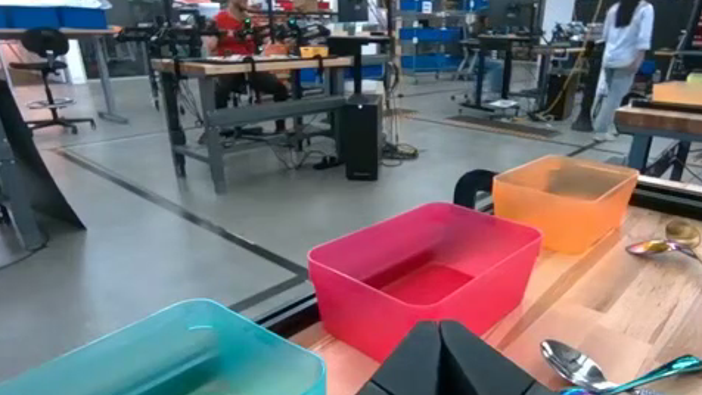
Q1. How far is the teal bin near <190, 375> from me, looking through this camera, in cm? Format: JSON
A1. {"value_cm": 31.0}

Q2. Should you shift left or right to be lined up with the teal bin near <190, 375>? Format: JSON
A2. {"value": "left"}

